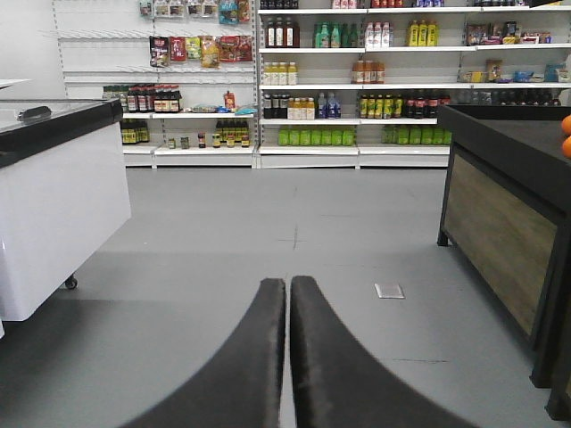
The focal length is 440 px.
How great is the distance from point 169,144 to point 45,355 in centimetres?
266.7

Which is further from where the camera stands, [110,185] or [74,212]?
[110,185]

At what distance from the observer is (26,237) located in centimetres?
121.8

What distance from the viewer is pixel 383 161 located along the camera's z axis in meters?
3.858

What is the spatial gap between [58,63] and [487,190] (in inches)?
152.42

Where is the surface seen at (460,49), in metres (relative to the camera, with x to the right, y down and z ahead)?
(1.480, -1.252, 3.696)

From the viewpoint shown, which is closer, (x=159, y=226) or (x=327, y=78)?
(x=159, y=226)

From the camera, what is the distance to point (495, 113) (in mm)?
2158

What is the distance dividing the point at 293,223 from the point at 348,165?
1348 mm

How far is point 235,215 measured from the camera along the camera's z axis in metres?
2.858

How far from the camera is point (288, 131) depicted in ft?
13.126

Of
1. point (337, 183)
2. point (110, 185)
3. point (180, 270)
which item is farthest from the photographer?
point (337, 183)

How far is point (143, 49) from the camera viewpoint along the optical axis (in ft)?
13.216

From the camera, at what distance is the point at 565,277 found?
1.245 metres

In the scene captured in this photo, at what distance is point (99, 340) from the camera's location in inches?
65.08

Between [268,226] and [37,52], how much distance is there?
2.926 metres

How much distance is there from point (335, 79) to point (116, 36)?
6.585ft

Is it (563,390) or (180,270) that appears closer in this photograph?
(563,390)

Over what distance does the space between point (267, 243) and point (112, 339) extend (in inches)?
38.82

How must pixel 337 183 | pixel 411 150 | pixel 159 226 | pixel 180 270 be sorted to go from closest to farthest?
pixel 180 270 → pixel 159 226 → pixel 337 183 → pixel 411 150

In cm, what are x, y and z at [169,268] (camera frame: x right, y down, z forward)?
(-56.1, 34.2, 217.6)

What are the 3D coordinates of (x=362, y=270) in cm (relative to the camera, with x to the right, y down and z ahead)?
(38.5, 34.6, 213.7)

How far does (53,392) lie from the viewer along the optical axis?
4.601ft
